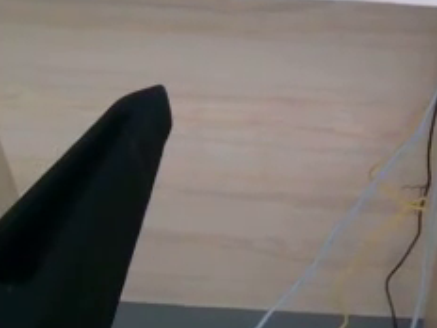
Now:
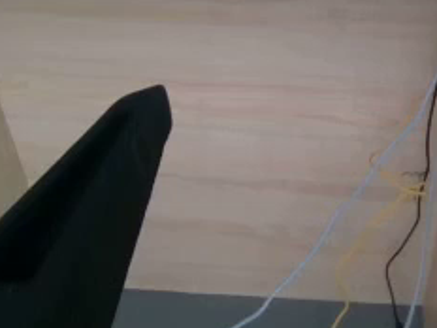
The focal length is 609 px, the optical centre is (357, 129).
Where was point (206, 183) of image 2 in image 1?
[202, 196]
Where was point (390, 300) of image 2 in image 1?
[391, 314]
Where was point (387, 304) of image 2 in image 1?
[387, 318]
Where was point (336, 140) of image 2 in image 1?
[335, 153]
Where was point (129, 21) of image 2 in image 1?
[121, 32]
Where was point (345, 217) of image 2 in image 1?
[345, 231]
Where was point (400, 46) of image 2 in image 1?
[401, 57]
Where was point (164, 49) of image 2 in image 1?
[158, 61]
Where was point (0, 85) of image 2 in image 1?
out of view
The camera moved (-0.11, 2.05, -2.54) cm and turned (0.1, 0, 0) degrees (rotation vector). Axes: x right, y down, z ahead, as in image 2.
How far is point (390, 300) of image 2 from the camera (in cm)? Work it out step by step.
Same point in image 1: (391, 314)
Lens distortion: small
With the camera's turn undone = (391, 314) rotated by (-0.1, 0, 0) degrees = (391, 315)
Disparity in y = 315 − 300 = 15 px
Pixels from centre = 315 − 129 = 186 px
Depth = (focal length × move down − pixels from centre × move ahead) ÷ disparity = (609 × 2.05 − 186 × (-2.54)) ÷ 15 = (1248.45 − (-472.44)) ÷ 15 = 1720.89 ÷ 15 = 114.7 cm
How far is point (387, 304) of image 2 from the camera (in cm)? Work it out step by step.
Same point in image 1: (387, 318)
Lens distortion: small
With the camera's turn undone = (387, 318) rotated by (-0.1, 0, 0) degrees = (387, 319)
Disparity in y = 319 − 304 = 15 px
Pixels from centre = 319 − 129 = 190 px
Depth = (focal length × move down − pixels from centre × move ahead) ÷ disparity = (609 × 2.05 − 190 × (-2.54)) ÷ 15 = (1248.45 − (-482.6)) ÷ 15 = 1731.05 ÷ 15 = 115.4 cm
